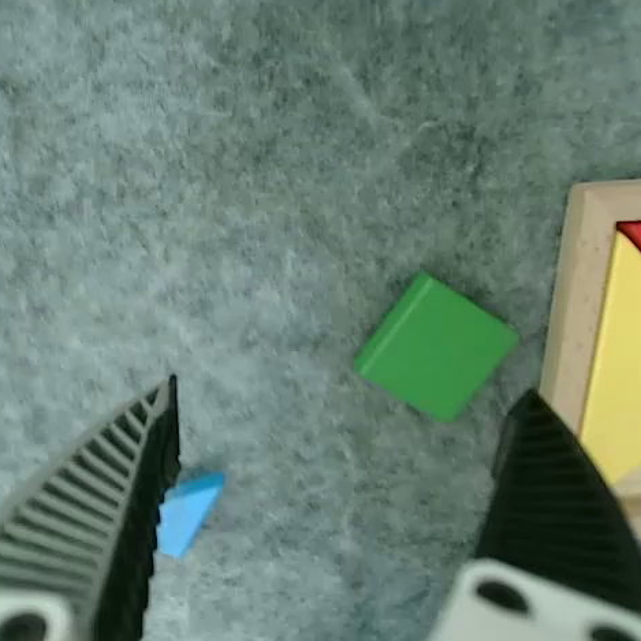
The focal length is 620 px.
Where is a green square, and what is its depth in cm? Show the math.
Location: (436, 346)
Edge pixels: (399, 399), (470, 301)
Size in pixels = √((470 − 399)² + (399 − 301)²) = 121 px
Actual size ≈ 3.4 cm
Depth = focal length × actual size / size in pixels = 620 × 3.4 / 121 = 17.4 cm
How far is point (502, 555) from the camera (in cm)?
8.2
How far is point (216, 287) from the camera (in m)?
0.168
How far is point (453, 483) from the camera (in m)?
0.194
